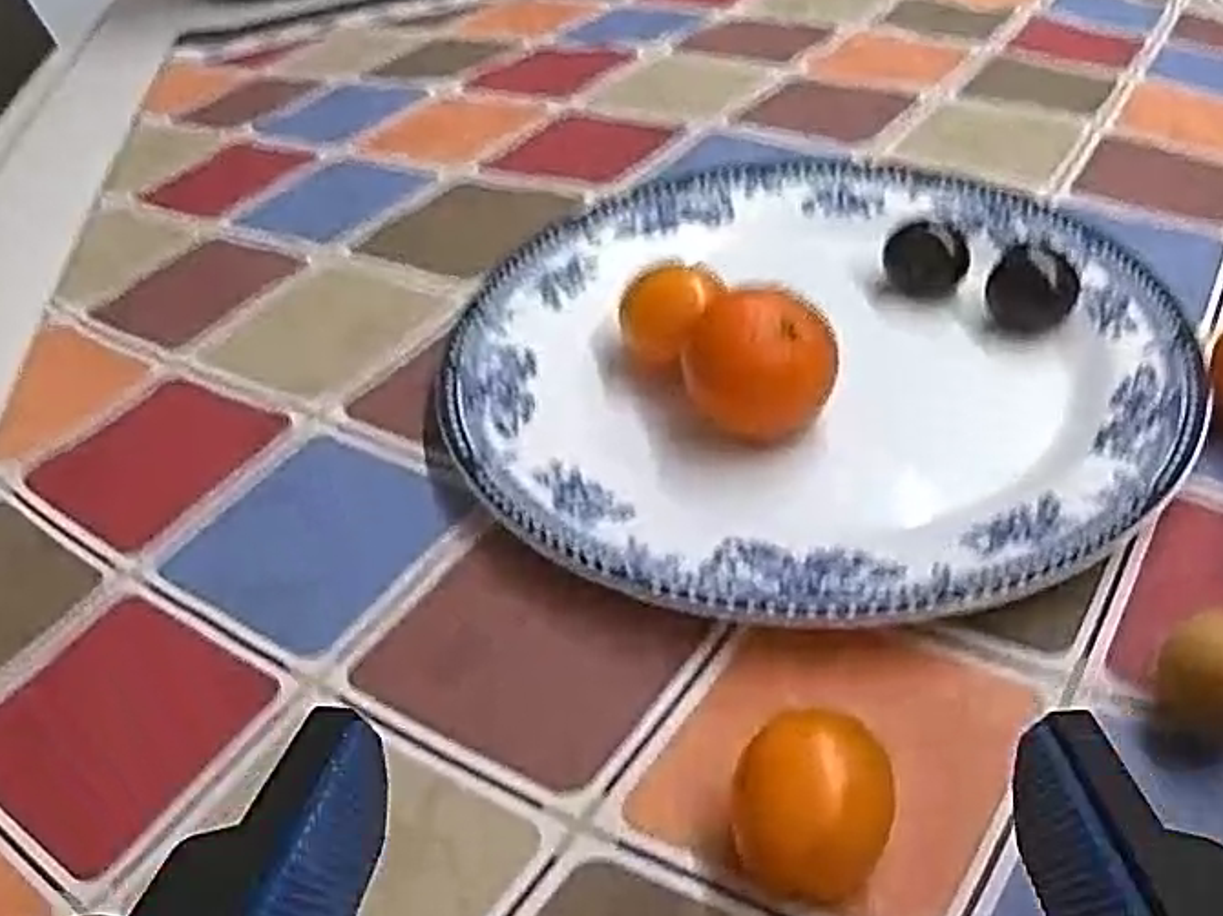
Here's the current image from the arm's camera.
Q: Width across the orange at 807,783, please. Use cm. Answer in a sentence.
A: My estimate is 2.9 cm.
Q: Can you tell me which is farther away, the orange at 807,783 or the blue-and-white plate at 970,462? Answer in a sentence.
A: The more distant is the blue-and-white plate.
